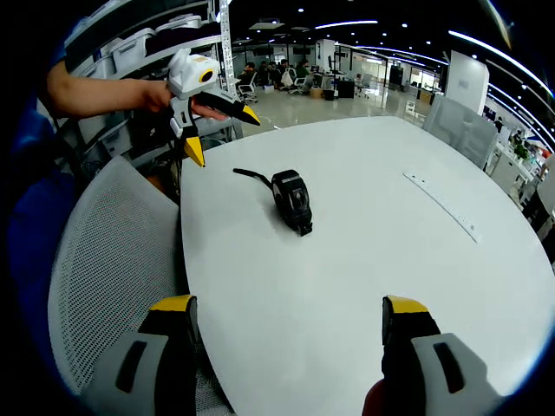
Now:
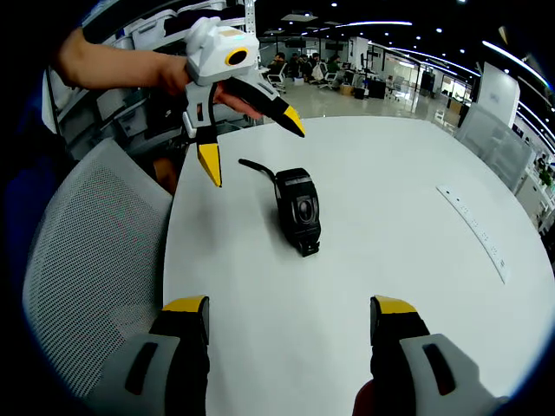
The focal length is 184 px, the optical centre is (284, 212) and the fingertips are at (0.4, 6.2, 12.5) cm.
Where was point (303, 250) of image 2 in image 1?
[301, 231]
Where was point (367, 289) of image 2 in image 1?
[359, 266]
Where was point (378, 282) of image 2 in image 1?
[367, 260]
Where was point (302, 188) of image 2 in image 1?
[295, 183]
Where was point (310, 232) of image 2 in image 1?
[304, 216]
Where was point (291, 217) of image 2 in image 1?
[289, 206]
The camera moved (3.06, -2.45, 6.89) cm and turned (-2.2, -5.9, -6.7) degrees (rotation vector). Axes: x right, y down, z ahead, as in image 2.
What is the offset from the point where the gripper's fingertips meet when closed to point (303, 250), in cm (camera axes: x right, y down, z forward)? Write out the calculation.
In image 1: (301, 231)
Lens distortion: small
Without the rotation = (301, 231) rotated by (2.2, 5.9, 6.7) degrees = (318, 227)
Parallax in y = 227 - 250 = -23 px
Pixels from centre = 227 - 212 = 15 px
Depth = (focal length * move down - pixels from centre * move ahead) / parallax = (184 * (-2.45) - 15 * 6.89) / (-23) = (-450.8 - 103.35) / (-23) = -554.15 / (-23) = 24.1 cm
Right of the camera: about 2.6 cm
Down from the camera: about 5.1 cm
Offset = (right, down, depth) - fingertips = (2.6, 5.1, 24.1) - (0.4, 6.2, 12.5) = (2.2, -1.1, 11.6) cm
Between the fingers? no
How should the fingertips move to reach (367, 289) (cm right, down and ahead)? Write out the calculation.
In image 1: (359, 266)
Lens distortion: too large to triangulate
Estimated depth: about 20.0 cm
Right of the camera: about 10.4 cm
Down from the camera: about 9.6 cm
Offset = (right, down, depth) - fingertips = (10.4, 9.6, 20.0) - (0.4, 6.2, 12.5) = (10.0, 3.4, 7.5) cm
Between the fingers? no
